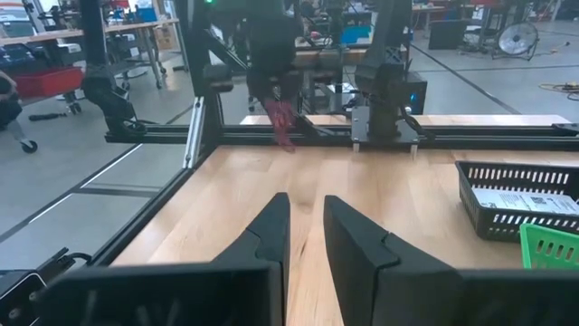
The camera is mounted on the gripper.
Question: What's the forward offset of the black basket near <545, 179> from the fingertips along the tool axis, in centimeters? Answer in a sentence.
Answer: The forward distance from the fingertips along the gripper's axis to the black basket near <545, 179> is 25.0 cm.

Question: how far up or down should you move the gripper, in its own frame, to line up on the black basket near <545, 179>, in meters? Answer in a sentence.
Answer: The up/down offset of the black basket near <545, 179> from the tool axis, in the gripper's own frame, is 0.099 m down.

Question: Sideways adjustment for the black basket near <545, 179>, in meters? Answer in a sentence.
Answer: The left/right gap between the gripper fingers and the black basket near <545, 179> measures 0.323 m to the right.

